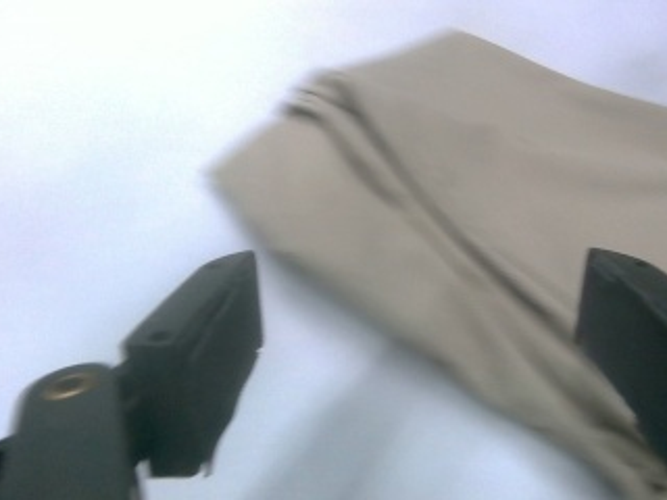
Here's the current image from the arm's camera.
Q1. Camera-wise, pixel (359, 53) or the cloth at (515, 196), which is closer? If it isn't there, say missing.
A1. The cloth at (515, 196).

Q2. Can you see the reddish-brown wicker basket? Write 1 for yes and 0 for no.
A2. 0

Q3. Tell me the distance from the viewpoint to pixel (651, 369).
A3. Approximately 6.6cm.

